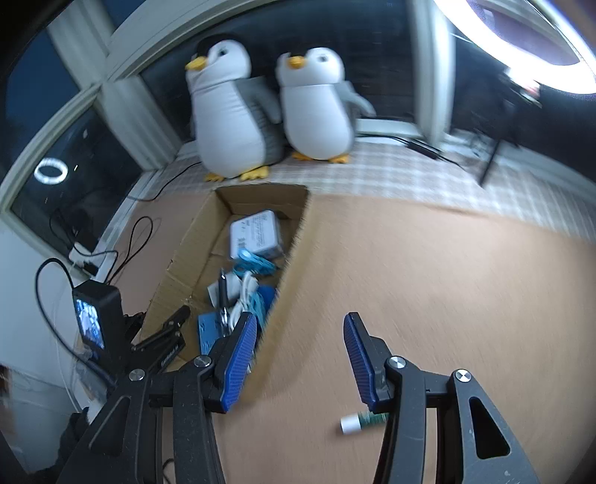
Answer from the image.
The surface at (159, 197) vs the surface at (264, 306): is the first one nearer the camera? No.
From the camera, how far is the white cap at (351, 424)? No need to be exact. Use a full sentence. The white cap at (351, 424) lies at roughly 7 inches from the camera.
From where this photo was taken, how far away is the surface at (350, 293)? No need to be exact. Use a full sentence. The camera sees the surface at (350, 293) at a depth of 10 inches.
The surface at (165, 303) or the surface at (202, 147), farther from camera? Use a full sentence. Comparing the surface at (165, 303) with the surface at (202, 147), the object at greater depth is the surface at (202, 147).
